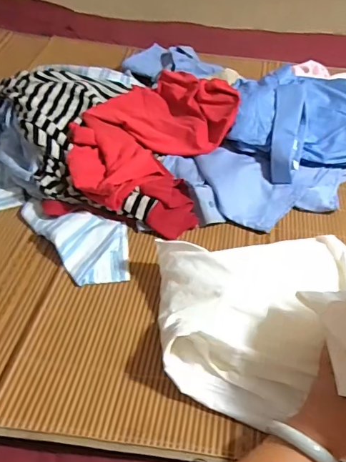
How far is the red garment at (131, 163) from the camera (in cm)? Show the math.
Edges: (217, 78), (162, 238)
Physical span ~ 29.2 cm
Apparent span = sqrt((217 - 162)**2 + (238 - 78)**2) = 169 px
Focal length ~ 420 px
Depth = focal length * physical span / apparent span = 420 * 29.2 / 169 = 72.6 cm
